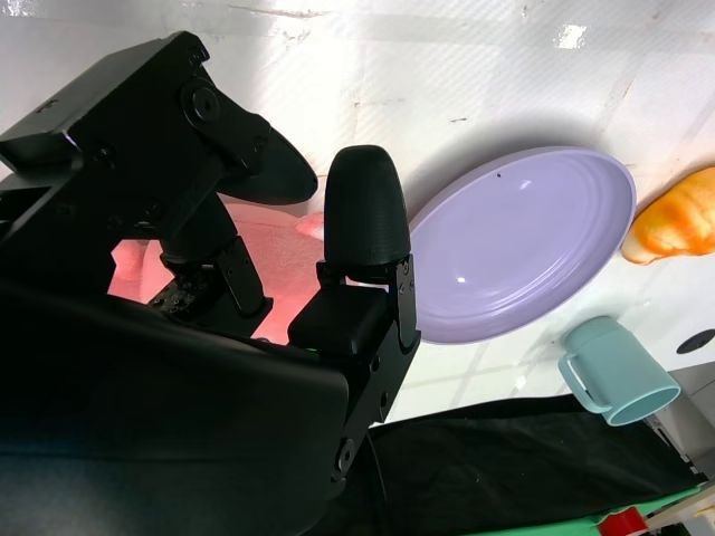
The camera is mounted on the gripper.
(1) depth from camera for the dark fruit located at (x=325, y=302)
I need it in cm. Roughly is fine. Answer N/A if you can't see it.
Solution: N/A
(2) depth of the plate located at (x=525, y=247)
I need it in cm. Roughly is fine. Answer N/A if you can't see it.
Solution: Close to 35 centimetres.
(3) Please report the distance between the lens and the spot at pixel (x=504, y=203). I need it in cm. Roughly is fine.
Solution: About 31 centimetres.
